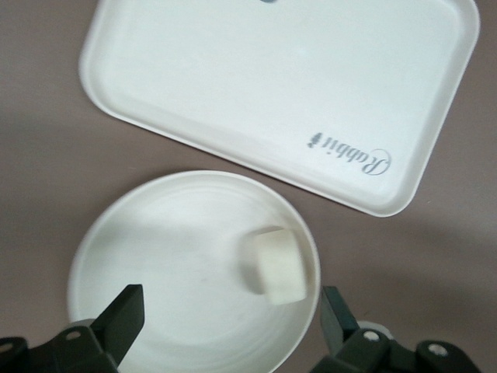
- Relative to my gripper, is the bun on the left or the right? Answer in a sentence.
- That's right.
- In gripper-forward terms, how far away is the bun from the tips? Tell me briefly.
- Looks like 91 millimetres.
